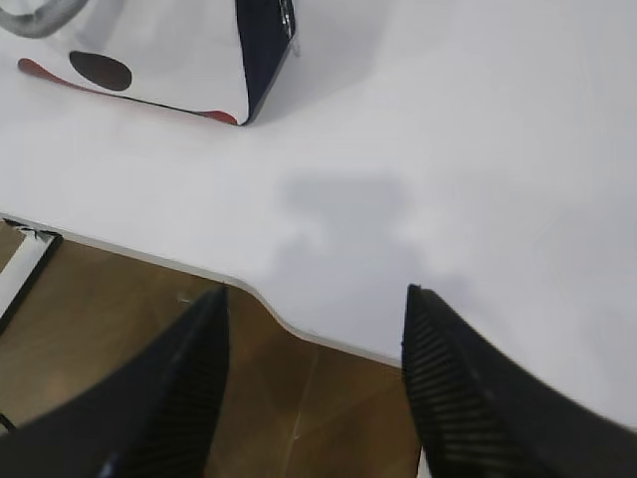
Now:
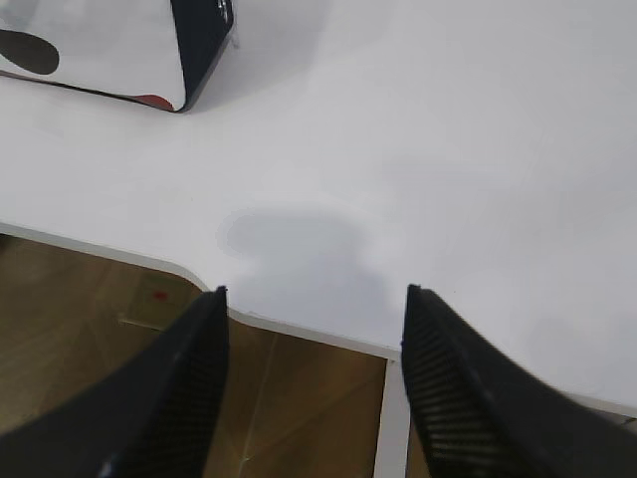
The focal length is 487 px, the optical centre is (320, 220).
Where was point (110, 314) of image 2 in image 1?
[172, 292]
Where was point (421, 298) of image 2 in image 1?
on the gripper
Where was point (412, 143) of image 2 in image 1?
[473, 157]
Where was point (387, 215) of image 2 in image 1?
[445, 234]
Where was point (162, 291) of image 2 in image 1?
hidden
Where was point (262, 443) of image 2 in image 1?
[311, 424]
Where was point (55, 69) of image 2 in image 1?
[127, 86]
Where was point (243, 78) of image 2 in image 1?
[303, 88]
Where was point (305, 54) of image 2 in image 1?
[365, 60]
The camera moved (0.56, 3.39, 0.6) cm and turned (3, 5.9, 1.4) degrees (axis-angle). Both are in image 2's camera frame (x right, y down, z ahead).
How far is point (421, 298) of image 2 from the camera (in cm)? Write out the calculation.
Match in image 1: it moves with the camera, so can't triangulate
Estimated depth: about 11.1 cm
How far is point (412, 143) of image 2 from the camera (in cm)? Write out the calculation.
Match in image 1: (473, 157)
Lens distortion: small
Without the rotation = (473, 157) rotated by (-3, -5.9, -1.4) degrees = (418, 181)
Parallax in y = 181 - 143 = 38 px
Pixels from centre = 181 - 220 = -39 px
Depth = (focal length * move down - pixels from centre * move ahead) / parallax = (487 * 3.39 - (-39) * 0.6) / 38 = (1650.93 - (-23.4)) / 38 = 1674.33 / 38 = 44.1 cm
